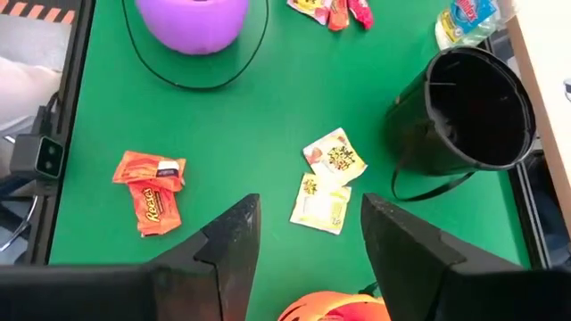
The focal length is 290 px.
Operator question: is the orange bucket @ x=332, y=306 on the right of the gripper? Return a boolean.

True

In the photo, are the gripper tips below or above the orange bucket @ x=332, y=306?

Above

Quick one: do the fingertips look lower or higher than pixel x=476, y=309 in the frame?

Higher

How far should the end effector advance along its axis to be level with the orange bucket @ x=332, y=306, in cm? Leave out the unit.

10.6

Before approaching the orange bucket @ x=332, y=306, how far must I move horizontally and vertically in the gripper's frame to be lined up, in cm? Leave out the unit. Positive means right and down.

(3.4, 16.6)

